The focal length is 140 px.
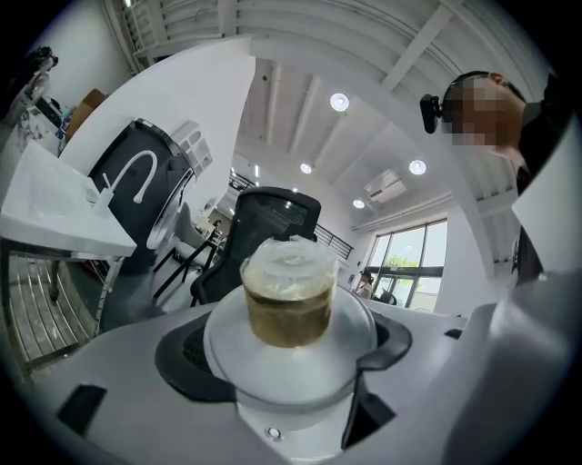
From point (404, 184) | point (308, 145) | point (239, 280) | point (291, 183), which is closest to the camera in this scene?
point (239, 280)

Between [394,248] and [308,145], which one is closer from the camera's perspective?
[394,248]

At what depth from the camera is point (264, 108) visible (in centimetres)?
457.4

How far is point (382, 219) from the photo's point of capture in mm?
5132

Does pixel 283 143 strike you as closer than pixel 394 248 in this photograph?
No

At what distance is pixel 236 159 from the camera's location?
647.4cm

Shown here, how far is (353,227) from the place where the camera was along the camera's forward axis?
6.597m

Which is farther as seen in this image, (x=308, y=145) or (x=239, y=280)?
(x=308, y=145)

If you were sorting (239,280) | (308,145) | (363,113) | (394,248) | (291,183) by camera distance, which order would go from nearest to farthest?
(239,280) < (363,113) < (394,248) < (308,145) < (291,183)

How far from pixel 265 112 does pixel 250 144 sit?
75.18 inches

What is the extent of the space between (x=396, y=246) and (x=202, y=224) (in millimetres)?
6609

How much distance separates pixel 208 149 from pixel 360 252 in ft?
21.433

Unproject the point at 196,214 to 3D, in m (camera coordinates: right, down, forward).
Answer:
(-2.395, -0.470, 3.197)

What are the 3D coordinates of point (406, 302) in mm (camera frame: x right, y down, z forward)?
(3266, 1946, 2856)

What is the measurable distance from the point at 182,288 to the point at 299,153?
6.943m

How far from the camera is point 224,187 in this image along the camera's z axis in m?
3.928

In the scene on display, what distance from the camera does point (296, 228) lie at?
42.4 cm

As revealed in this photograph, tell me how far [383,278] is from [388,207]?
9.874ft

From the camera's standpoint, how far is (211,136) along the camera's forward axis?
2.185m

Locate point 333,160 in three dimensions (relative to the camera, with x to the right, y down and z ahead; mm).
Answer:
(1934, -3146, 5400)

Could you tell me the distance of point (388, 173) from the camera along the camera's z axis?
383.6 cm

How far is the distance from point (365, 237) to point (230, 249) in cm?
679.3

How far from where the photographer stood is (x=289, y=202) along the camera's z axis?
0.441 meters
